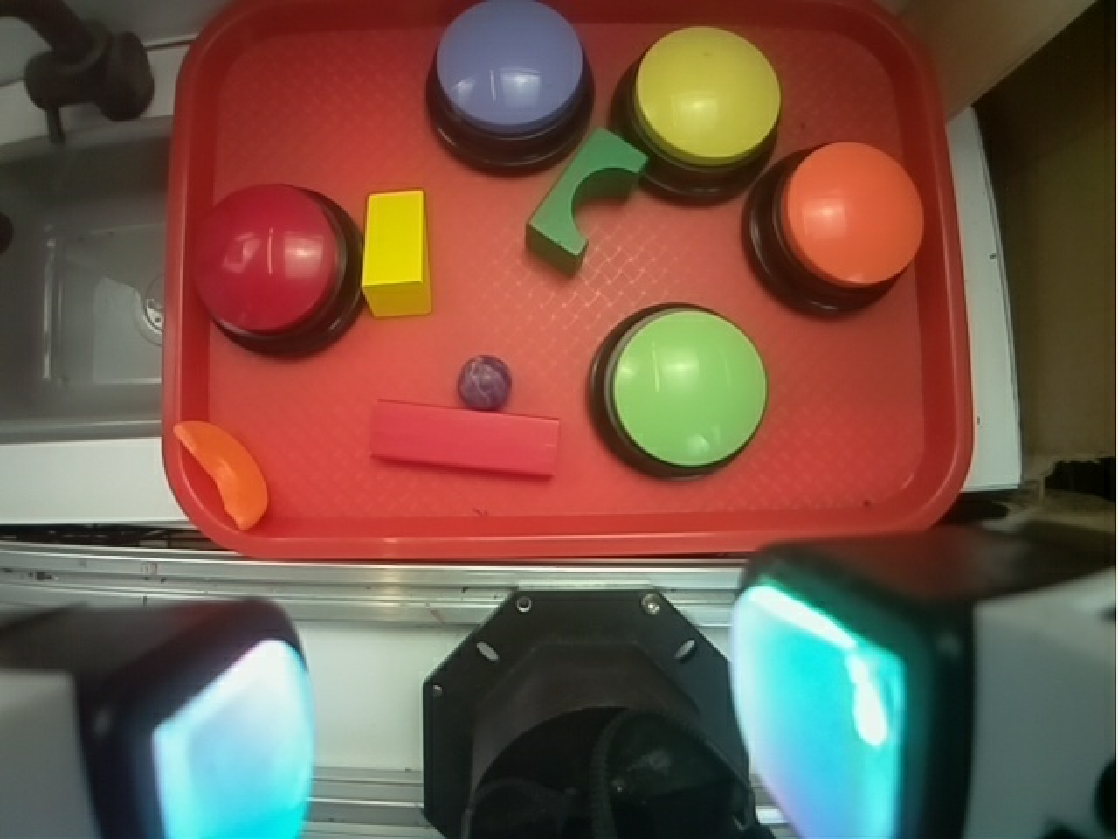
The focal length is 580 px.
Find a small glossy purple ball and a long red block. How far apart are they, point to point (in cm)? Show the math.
Small glossy purple ball: at (484, 381), depth ~ 26.9 cm
Long red block: at (467, 437), depth ~ 27.8 cm
Gap across the image ~ 2.8 cm
Depth gap = 27.8 - 26.9 = 0.9 cm
Straight-line distance = sqrt(gap across the image**2 + depth gap**2) = sqrt(2.8**2 + 0.9**2) = 2.9 cm
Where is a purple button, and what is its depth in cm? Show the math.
Position in the image: (509, 69)
Edges: (428, 84), (591, 84)
Apparent span = 591 - 428 = 163 px
Actual span ~ 8.0 cm
Distance from the camera = focal length * actual span / apparent span = 580 * 8.0 / 163 = 28.5 cm
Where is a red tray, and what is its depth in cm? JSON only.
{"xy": [872, 474], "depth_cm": 29.3}
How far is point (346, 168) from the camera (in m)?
0.296
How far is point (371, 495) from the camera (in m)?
0.288
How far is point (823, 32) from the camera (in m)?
0.307
